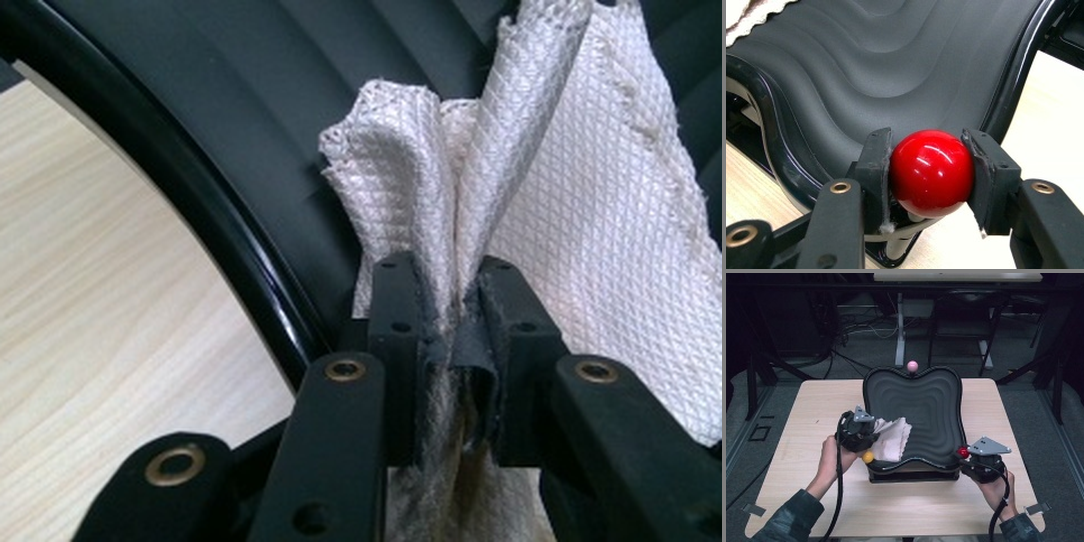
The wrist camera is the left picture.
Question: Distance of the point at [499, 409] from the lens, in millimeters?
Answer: 81 millimeters

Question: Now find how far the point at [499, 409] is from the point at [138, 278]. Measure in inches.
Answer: 10.1 inches

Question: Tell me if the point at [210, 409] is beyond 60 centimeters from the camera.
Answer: no

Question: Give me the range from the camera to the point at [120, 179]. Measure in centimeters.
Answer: 32.4 centimeters

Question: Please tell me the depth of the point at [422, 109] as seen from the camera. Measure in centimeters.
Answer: 11.7 centimeters

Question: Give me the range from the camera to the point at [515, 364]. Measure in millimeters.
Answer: 76 millimeters

